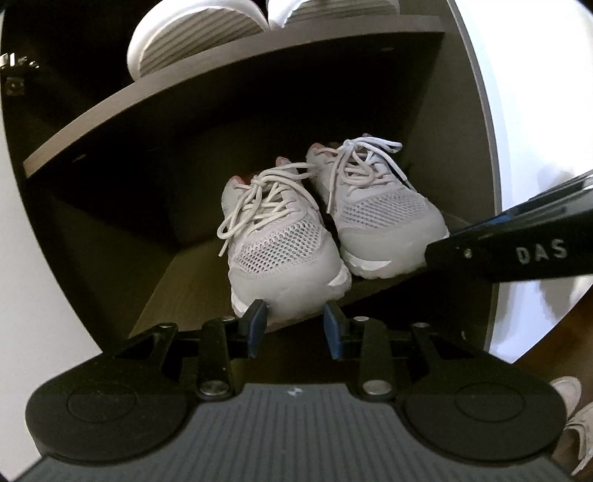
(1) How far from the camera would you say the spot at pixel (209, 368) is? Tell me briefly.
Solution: 7.0 centimetres.
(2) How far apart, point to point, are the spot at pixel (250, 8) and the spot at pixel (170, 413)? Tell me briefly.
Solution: Approximately 21.8 centimetres.
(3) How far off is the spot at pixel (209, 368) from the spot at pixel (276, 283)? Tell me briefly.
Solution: They're about 11.5 centimetres apart.
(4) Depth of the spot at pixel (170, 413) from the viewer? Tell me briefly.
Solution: Roughly 4.8 centimetres from the viewpoint.
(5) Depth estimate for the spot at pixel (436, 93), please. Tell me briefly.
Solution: Its depth is about 19.9 centimetres.
